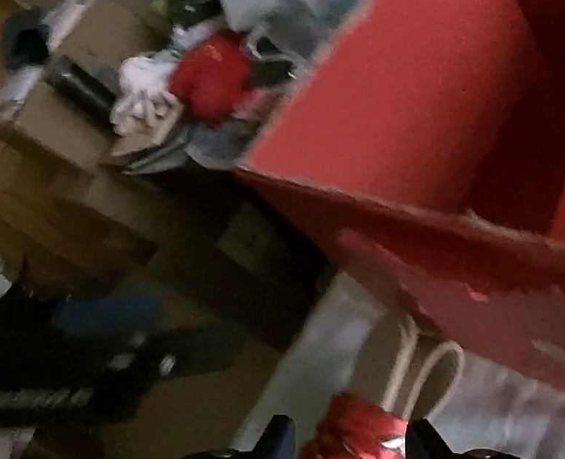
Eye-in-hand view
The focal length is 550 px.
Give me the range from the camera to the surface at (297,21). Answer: About 551 millimeters
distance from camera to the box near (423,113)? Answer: About 253 millimeters
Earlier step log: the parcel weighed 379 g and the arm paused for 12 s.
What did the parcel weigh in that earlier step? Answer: 379 g
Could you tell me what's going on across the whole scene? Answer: The view is tilted and blurry, with a big open red box filling the upper right. A jumble of white, red and dark items is piled up in the background at the upper left. Near the bottom, dark gripper tips sit by something shiny and red, with pale cord-like loops just above it.
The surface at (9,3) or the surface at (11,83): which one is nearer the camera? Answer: The surface at (11,83)
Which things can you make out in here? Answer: I can make out a red box, cardboard boxes with a jumble of items on top, a pair of pale loops like cord handles, something shiny and red, and some dark gripper parts.
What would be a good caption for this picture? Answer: An open red box looms over a dim, cluttered room.
